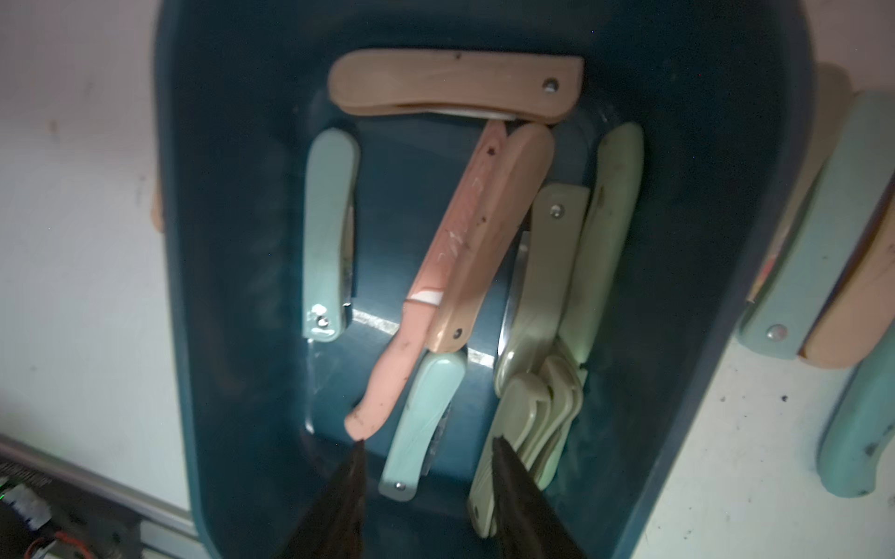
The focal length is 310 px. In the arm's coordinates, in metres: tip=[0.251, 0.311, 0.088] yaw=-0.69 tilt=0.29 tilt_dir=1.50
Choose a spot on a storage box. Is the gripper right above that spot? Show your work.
Storage box: at (218, 242)
Spot straight below the gripper: (459, 359)
Gap right in the picture ≈ -0.096 m
Gap up in the picture ≈ 0.055 m
Picture right, in the arm's axes = (cos(yaw), sin(yaw)) = (cos(-0.69), sin(-0.69)) = (0.771, -0.637)
Picture up, in the arm's axes = (-sin(yaw), cos(yaw)) = (0.637, 0.771)
Move = gap right × picture right + gap up × picture up = -0.096 × (0.771, -0.637) + 0.055 × (0.637, 0.771) = (-0.039, 0.104) m
Target = tip + move = (0.251, 0.311) + (-0.039, 0.104) = (0.212, 0.415) m
Distance to move = √((-0.039)² + 0.104²) = 0.111 m
Lined up (within 0.02 m)? 0.111 ≥ 0.02, so no
